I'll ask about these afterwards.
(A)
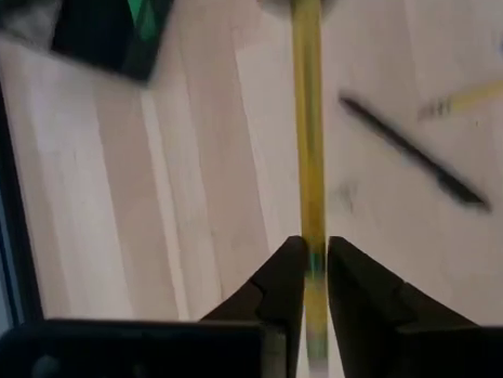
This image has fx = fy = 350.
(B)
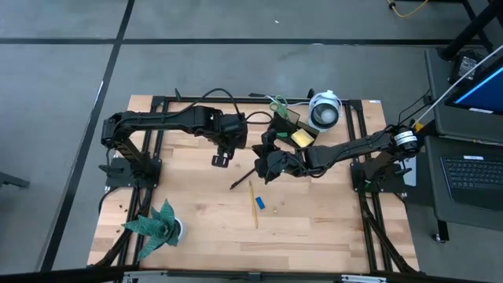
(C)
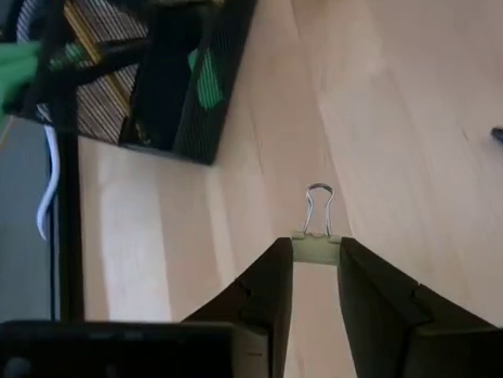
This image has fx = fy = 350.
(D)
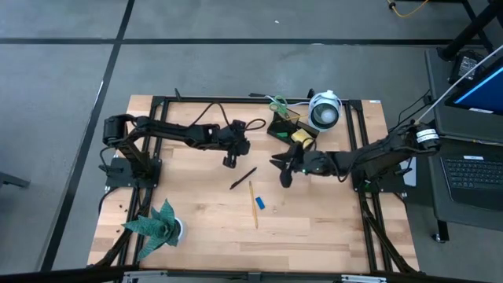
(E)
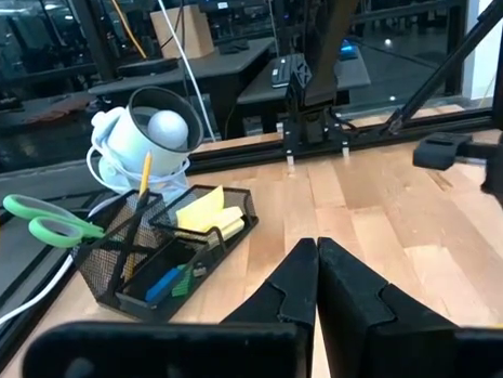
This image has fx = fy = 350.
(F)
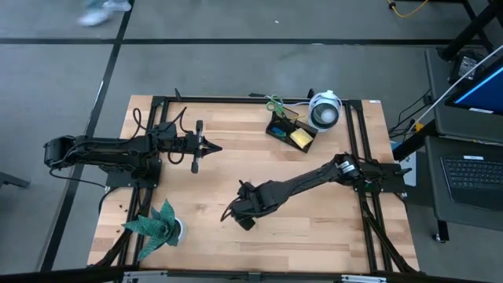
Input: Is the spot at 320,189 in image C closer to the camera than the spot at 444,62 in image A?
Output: yes
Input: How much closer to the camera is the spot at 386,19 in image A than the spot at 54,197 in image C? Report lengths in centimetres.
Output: 6.4 centimeters
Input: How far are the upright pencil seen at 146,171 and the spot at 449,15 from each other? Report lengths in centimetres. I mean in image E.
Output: 345.4 centimeters
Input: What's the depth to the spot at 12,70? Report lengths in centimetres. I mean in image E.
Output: 314.4 centimeters
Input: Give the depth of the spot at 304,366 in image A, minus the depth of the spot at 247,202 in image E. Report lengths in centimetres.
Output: -20.1 centimeters
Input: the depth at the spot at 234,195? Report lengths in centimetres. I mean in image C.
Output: 23.8 centimeters
